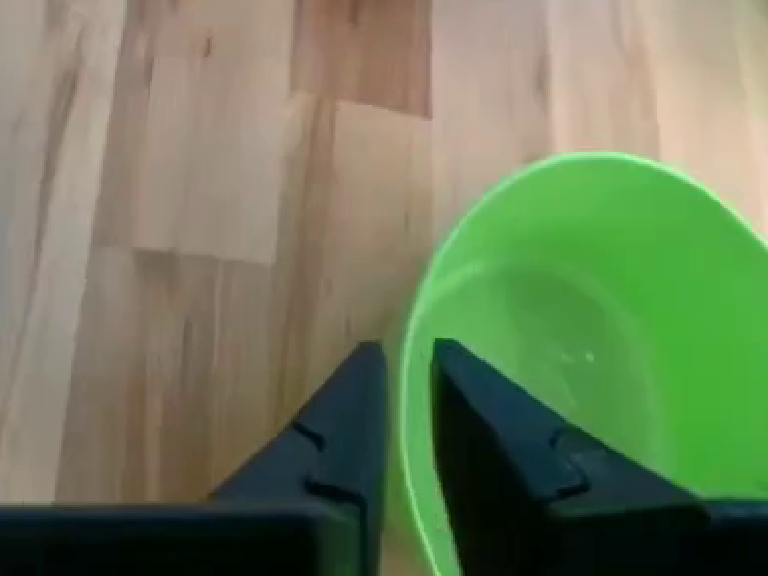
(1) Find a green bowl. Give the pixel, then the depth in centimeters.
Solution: <638, 365>, 18.2 centimeters
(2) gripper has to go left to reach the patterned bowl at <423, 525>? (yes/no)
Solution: I can't spot any patterned bowl.
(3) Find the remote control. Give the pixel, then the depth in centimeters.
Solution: I don't see a remote control.
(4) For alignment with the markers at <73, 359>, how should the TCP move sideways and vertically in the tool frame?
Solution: No markers in view, so I can't say.
